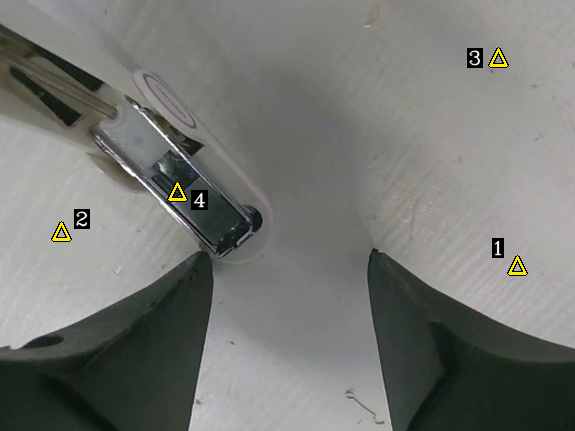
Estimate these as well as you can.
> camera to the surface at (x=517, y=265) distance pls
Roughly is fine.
15 centimeters
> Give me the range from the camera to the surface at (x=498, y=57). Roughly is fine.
14 centimeters
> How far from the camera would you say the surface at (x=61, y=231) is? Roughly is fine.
15 centimeters
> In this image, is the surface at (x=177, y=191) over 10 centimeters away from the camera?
yes
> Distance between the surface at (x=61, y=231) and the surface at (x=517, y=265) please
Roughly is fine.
16 centimeters
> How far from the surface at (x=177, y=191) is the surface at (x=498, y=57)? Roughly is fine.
11 centimeters
